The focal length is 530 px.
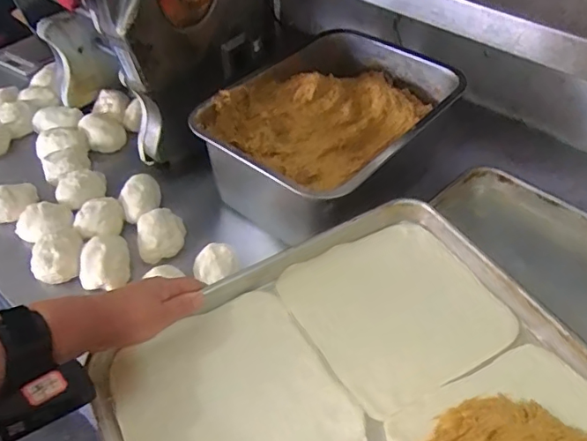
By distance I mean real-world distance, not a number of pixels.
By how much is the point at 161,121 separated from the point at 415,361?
1.696 feet

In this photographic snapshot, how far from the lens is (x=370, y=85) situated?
815 mm

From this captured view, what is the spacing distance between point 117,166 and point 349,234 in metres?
0.47

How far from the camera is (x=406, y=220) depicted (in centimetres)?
61.4

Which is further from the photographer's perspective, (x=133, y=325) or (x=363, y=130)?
(x=363, y=130)

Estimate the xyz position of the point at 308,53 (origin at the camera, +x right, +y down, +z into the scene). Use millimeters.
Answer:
(25, -268, 846)

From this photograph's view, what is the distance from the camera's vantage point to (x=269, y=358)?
0.51m

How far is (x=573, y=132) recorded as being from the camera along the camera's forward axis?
0.91 meters

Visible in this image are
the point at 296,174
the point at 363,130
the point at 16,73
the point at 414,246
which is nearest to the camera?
the point at 414,246

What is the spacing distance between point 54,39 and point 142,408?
25.16 inches

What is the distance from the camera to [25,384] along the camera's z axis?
39.6 centimetres

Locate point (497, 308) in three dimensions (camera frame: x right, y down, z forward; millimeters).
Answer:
(205, 88, 530)

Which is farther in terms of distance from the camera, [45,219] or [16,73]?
[16,73]

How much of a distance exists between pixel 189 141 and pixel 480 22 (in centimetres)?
48.4

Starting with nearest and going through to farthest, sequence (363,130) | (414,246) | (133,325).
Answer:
(133,325)
(414,246)
(363,130)

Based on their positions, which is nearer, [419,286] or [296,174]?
[419,286]

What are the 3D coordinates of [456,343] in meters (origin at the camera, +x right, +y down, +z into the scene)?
(0.157, 0.119, 0.510)

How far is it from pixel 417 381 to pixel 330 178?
0.32m

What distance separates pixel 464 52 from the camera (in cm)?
98.3

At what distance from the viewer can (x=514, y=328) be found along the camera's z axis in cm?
51.5

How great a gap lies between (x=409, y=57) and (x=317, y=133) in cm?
19.8

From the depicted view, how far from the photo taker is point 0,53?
3.541 ft

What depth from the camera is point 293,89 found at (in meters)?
0.79
